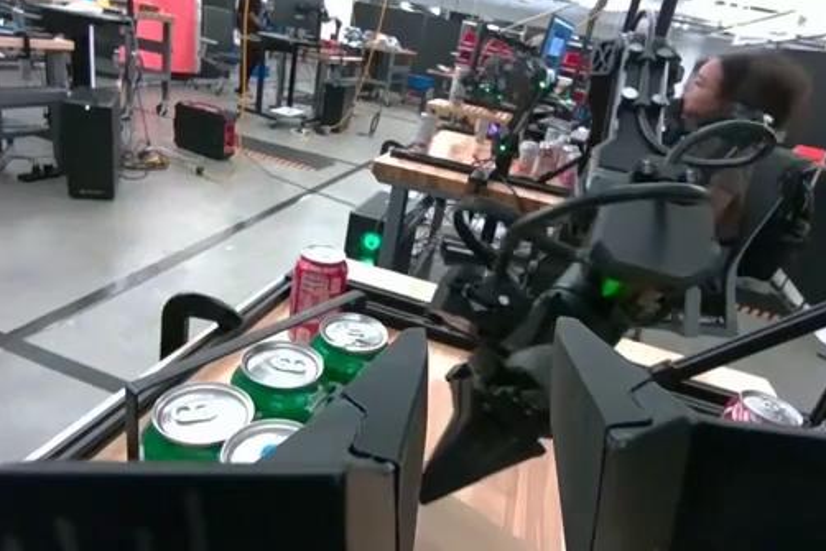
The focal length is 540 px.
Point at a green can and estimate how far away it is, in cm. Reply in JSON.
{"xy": [204, 410], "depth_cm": 30.2}
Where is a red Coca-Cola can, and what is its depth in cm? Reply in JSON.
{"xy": [754, 407], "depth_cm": 50.9}
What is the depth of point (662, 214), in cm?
29.1
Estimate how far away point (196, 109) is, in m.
4.384
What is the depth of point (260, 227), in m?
3.365
